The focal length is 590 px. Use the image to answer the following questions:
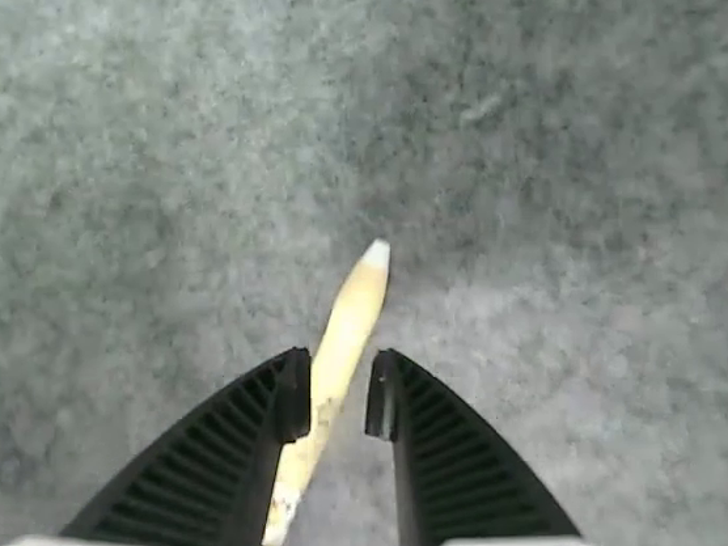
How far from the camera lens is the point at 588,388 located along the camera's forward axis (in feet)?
0.492

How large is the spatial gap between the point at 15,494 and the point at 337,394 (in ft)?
0.352

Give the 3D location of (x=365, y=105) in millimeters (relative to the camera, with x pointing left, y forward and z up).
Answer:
(0, 144, 41)

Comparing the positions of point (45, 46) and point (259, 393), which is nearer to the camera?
point (259, 393)

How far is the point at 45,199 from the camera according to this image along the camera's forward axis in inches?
6.27

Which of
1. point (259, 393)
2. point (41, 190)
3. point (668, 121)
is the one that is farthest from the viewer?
point (41, 190)

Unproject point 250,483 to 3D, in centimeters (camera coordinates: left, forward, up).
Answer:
(1.8, 9.4, -3.4)

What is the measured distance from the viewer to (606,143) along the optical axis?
0.456ft

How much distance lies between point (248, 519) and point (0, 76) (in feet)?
0.438

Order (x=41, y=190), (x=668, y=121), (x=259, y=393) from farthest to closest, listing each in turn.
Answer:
(x=41, y=190) → (x=668, y=121) → (x=259, y=393)

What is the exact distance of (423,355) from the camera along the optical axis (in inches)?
6.07

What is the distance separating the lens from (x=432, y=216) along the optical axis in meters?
0.147

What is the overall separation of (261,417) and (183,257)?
0.213ft

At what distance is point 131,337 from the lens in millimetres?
164

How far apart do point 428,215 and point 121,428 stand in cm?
10.6

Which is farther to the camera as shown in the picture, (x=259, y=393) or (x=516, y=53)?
(x=516, y=53)

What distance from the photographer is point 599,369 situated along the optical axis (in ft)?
0.488

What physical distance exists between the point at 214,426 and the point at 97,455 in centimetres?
8.8

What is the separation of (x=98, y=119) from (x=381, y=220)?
3.06 inches

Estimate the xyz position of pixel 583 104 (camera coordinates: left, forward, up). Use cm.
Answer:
(-5.1, 13.8, 3.9)

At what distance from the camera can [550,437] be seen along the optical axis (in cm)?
15.4

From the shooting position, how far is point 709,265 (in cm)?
14.1

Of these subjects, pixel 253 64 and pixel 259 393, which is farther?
pixel 253 64
